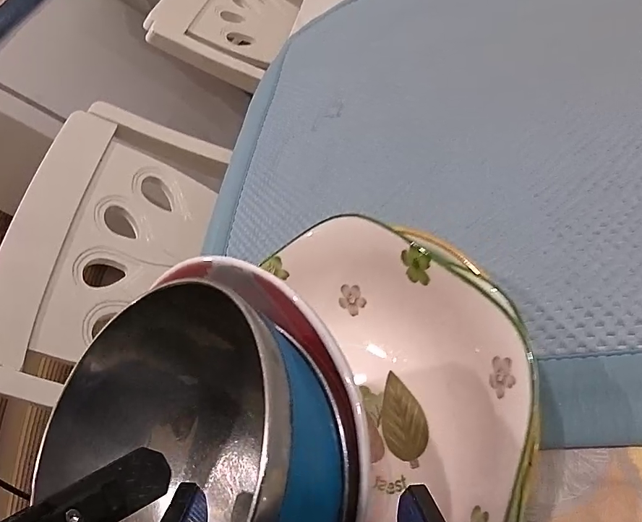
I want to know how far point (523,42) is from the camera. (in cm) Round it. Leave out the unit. 29
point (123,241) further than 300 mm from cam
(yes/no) yes
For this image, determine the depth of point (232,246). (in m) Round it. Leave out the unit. 0.37
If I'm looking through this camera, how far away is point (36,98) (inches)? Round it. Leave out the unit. 30
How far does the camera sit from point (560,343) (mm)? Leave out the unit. 183
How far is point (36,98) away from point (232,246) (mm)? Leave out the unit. 749
